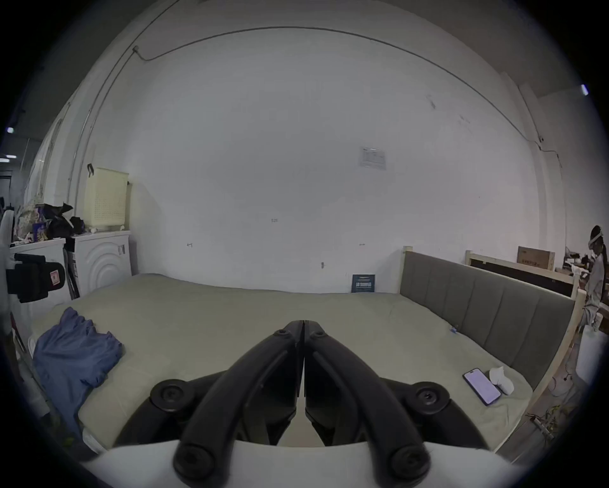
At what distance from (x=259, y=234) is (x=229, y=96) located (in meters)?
1.168

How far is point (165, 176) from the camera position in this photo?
1.088 m

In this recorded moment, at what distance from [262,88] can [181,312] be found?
161.1cm

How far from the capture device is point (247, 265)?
1182 mm

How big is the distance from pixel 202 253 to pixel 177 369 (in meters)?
0.928

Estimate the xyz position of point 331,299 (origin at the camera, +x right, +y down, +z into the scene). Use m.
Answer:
(0.165, 0.335, 1.055)

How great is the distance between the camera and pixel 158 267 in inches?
45.46

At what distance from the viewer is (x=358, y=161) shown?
1151 mm

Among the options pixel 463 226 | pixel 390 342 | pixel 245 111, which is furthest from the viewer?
pixel 463 226

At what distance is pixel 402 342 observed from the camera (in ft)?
1.868

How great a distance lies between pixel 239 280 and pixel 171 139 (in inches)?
50.67

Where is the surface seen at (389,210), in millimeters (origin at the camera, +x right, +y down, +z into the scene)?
(607, -244, 1193)

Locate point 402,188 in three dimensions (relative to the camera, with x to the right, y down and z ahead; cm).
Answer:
(73.7, -41.8, 118.2)

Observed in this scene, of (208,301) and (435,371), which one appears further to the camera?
(208,301)

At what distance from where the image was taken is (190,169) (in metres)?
1.096

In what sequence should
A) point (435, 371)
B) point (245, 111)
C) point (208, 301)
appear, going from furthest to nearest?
1. point (245, 111)
2. point (208, 301)
3. point (435, 371)

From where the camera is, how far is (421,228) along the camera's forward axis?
3.990ft

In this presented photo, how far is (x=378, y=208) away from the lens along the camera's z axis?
118.9cm

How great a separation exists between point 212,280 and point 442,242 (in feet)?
6.074

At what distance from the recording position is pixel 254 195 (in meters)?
1.142

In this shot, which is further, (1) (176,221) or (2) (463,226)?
(2) (463,226)

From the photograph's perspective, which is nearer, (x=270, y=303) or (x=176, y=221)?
(x=270, y=303)

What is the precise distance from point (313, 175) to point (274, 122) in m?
0.497
